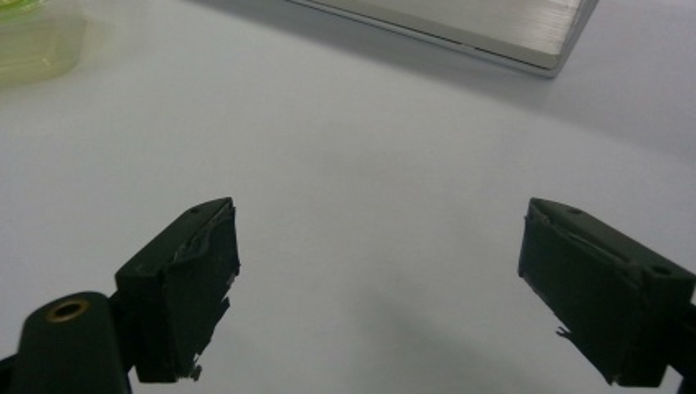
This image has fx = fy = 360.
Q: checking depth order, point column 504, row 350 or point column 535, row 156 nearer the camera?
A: point column 504, row 350
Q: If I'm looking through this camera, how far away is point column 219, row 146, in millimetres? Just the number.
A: 197
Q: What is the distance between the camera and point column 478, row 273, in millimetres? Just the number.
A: 152
